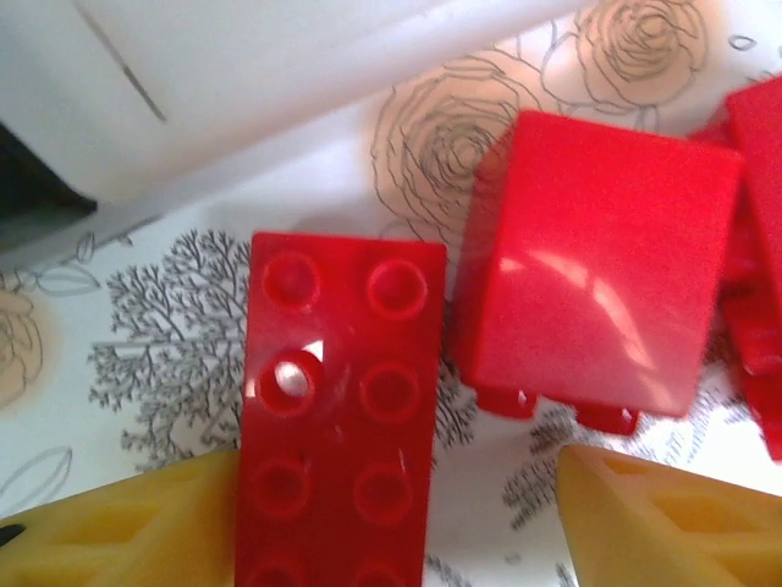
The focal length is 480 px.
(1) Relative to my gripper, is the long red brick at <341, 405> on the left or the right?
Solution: Left
